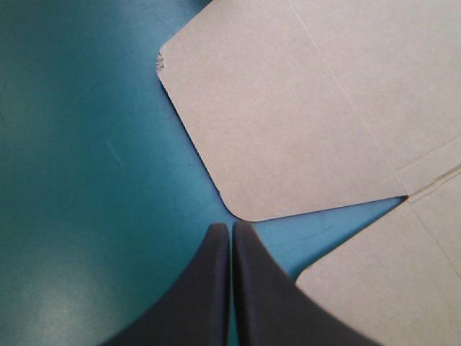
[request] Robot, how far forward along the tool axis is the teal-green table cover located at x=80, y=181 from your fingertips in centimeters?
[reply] Something like 9.4 cm.
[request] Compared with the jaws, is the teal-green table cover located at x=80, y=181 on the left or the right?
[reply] For the teal-green table cover located at x=80, y=181, it's left.
